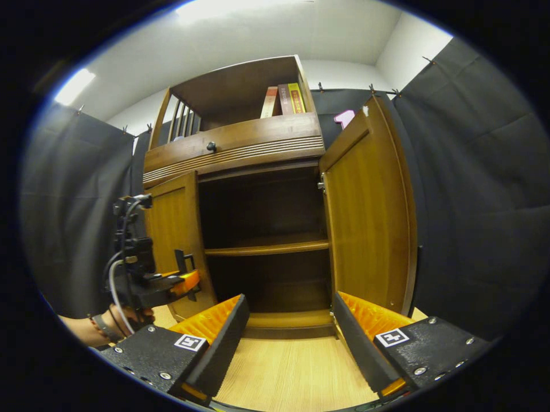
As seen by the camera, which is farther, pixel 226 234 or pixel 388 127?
pixel 226 234

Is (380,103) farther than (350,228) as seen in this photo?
No

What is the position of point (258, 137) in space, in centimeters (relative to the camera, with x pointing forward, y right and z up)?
(45.5, -4.6, 20.6)

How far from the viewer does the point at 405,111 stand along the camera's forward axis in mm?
840

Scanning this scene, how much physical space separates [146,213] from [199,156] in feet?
0.88

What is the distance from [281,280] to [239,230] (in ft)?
1.13

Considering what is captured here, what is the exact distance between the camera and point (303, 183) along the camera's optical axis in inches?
32.43

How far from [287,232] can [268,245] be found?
0.959 feet

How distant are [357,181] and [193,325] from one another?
254mm

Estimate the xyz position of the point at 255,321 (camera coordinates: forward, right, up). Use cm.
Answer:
(49.5, -7.0, -43.4)

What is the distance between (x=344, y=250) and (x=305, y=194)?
525 millimetres

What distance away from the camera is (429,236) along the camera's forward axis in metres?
0.76

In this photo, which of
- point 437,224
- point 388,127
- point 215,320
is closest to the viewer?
point 215,320

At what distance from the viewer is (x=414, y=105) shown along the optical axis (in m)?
0.75

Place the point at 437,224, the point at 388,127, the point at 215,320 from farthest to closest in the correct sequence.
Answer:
the point at 437,224 → the point at 388,127 → the point at 215,320

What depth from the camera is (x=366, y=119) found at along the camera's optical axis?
0.16 metres

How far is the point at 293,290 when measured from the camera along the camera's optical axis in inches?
28.34

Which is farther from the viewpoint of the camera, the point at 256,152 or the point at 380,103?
the point at 256,152

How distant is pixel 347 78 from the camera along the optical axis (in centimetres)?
99.5

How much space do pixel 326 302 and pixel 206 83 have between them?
3.848 feet

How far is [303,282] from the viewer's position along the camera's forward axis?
80.5 cm

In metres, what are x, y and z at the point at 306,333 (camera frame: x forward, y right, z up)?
(0.478, 0.101, -0.495)

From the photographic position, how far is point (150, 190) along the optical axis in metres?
0.46
